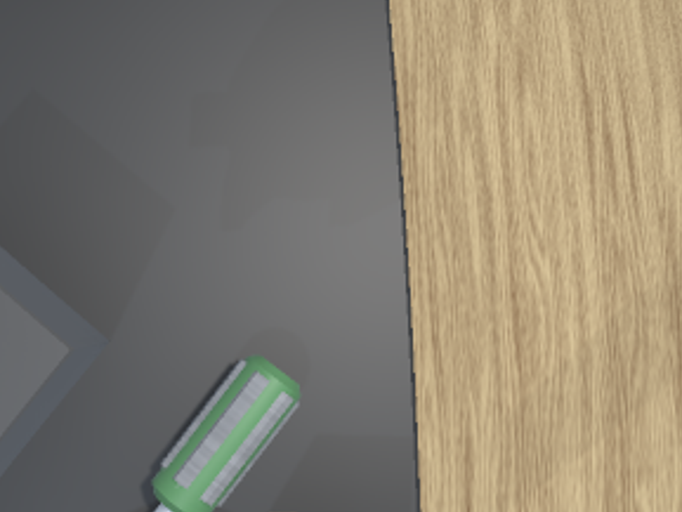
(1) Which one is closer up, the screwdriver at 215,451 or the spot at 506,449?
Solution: screwdriver at 215,451
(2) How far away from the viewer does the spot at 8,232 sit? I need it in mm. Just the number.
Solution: 303
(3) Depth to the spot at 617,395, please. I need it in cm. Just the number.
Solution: 119.4
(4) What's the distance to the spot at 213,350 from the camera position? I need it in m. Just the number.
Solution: 0.311
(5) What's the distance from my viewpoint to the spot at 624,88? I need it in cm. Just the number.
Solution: 122.8
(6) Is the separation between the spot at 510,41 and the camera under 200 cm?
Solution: yep
